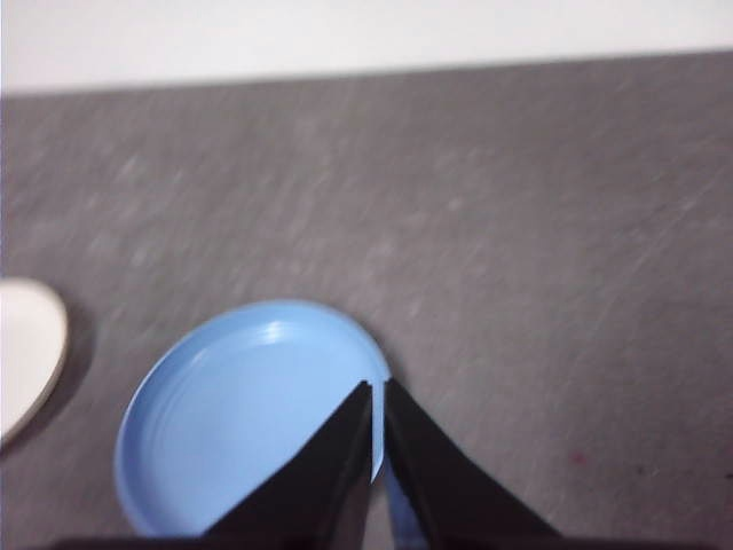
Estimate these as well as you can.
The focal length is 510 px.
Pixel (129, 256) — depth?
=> 54 cm
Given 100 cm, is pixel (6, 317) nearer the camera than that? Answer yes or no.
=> yes
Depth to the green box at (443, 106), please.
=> This photo doesn't show any green box.
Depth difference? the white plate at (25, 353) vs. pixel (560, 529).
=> 13 cm
